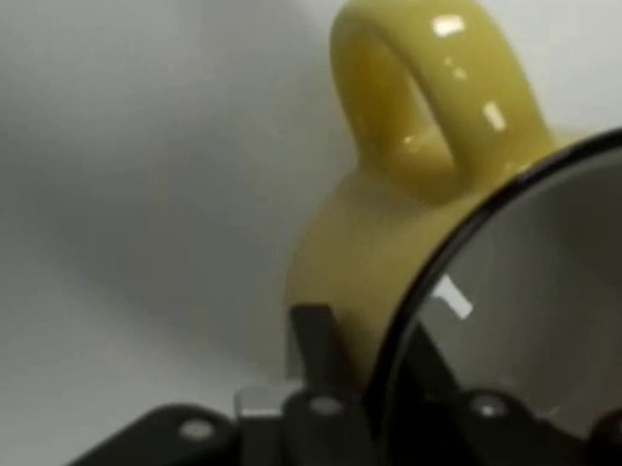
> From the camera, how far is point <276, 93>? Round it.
23cm
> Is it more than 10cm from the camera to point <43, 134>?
yep
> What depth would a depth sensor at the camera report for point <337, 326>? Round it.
17cm
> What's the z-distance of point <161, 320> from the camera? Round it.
24cm
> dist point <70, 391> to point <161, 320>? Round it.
3cm
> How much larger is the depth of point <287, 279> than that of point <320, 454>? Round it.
11cm
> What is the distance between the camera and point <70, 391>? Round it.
24cm
